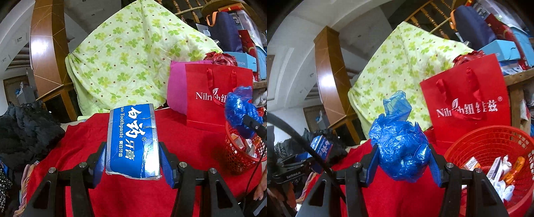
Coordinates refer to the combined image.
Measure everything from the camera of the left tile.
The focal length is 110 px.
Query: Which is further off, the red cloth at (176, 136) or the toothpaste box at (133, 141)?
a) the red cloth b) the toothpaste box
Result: a) the red cloth
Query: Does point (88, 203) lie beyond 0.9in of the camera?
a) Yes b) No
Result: a) Yes
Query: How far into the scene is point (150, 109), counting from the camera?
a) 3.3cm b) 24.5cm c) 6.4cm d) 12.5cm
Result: d) 12.5cm
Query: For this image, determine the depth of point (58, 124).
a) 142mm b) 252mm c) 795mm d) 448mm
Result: c) 795mm
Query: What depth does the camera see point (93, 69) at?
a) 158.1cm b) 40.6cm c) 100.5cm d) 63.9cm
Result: c) 100.5cm
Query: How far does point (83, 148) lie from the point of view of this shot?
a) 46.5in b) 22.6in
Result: b) 22.6in
